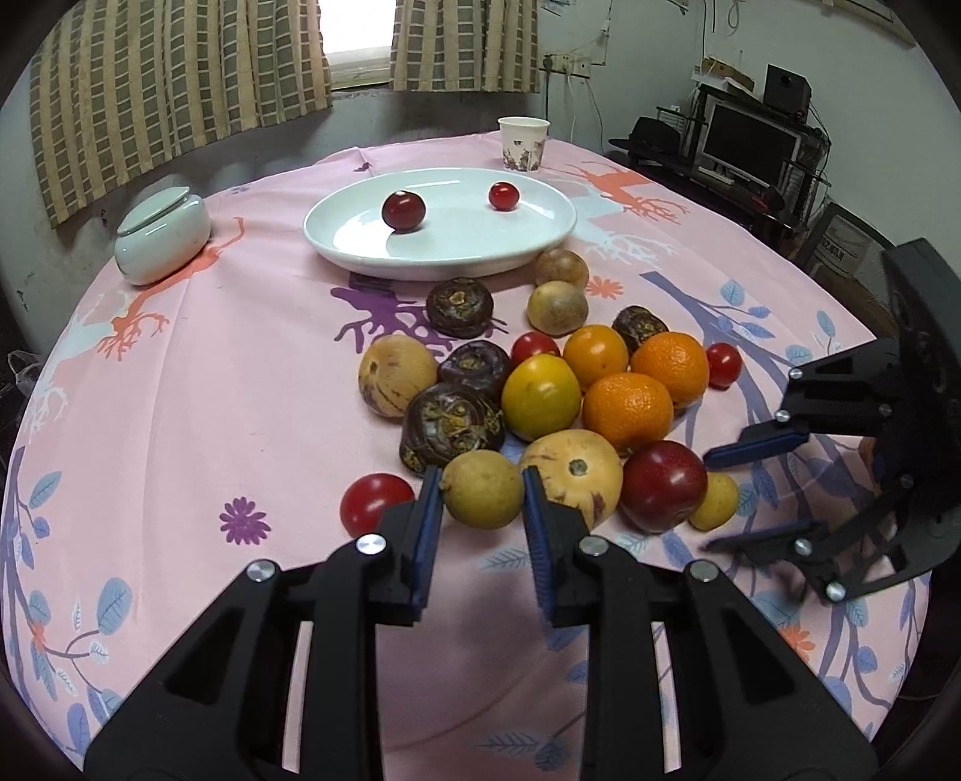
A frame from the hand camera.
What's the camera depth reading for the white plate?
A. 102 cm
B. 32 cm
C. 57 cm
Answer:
B
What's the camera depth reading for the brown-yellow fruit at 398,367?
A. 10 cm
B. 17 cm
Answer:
B
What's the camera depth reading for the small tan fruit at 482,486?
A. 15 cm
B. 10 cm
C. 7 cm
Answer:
B
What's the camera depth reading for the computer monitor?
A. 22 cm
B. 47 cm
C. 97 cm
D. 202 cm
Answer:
C
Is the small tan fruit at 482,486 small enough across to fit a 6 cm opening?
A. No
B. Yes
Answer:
B
